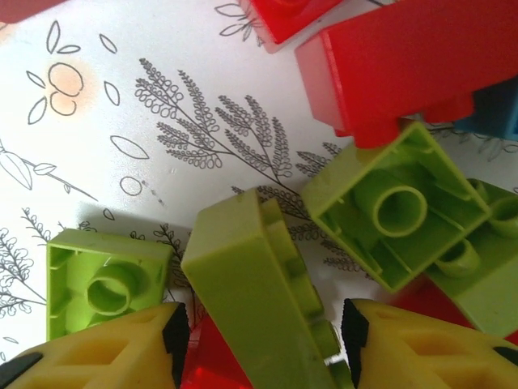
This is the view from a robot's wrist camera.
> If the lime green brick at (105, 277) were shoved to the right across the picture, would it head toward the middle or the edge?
the middle
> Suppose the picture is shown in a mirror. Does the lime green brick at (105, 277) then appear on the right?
yes
